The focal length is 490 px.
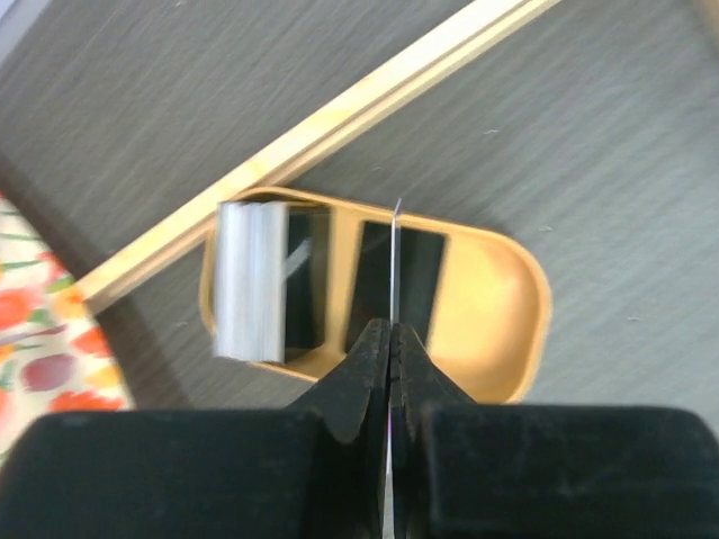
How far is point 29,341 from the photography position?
0.938 ft

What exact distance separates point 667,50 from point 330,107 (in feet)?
0.582

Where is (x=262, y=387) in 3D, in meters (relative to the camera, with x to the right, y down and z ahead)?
(-0.065, 0.080, 0.335)

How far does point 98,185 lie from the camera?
0.354m

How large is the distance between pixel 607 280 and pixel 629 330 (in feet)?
0.101

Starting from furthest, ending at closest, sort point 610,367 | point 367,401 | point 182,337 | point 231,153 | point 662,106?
point 182,337
point 231,153
point 610,367
point 662,106
point 367,401

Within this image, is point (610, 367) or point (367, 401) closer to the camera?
point (367, 401)

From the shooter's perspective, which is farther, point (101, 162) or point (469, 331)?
point (101, 162)

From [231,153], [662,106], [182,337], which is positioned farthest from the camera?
[182,337]

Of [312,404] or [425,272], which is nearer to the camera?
[312,404]

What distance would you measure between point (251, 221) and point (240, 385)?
135 mm

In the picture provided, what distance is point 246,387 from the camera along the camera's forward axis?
0.339m

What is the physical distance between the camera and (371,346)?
118mm

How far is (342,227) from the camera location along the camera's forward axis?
11.75 inches

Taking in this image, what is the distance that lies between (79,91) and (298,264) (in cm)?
21.5

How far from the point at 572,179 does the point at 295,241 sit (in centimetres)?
15.5

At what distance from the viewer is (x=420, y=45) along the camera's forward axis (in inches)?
9.29

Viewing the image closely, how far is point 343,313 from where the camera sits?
305 mm

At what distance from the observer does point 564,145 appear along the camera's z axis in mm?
259

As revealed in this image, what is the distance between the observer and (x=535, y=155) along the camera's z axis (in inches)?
10.40

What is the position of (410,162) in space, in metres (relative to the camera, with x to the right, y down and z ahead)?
(0.030, -0.063, 0.286)

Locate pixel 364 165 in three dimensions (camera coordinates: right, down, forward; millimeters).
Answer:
(3, -62, 295)

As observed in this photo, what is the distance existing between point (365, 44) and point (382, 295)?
14.8 cm
